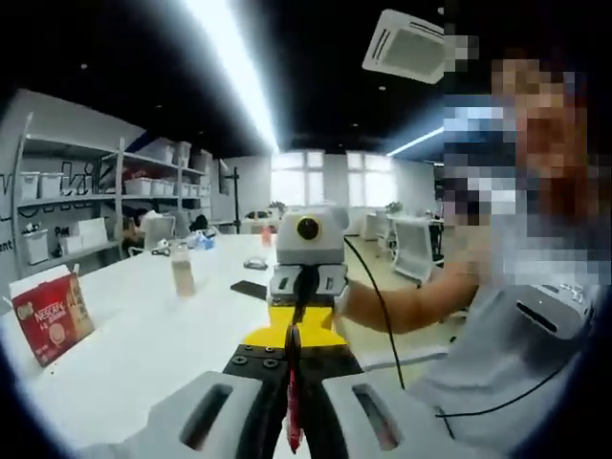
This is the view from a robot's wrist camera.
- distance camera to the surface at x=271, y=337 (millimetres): 88
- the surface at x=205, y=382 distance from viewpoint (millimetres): 48
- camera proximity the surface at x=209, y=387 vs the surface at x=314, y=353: surface at x=209, y=387
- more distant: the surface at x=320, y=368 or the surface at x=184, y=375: surface at x=184, y=375
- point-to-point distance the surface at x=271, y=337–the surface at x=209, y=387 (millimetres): 45
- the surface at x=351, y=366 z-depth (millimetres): 63
